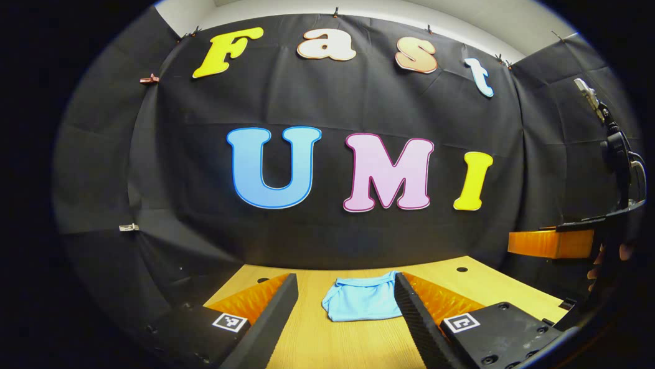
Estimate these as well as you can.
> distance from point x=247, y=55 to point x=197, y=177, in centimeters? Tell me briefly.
Somewhere around 58.3 centimetres.
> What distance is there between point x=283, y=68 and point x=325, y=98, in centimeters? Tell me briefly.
About 22.9 centimetres apart.
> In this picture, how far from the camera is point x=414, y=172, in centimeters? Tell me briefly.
Roughly 71.4 centimetres.
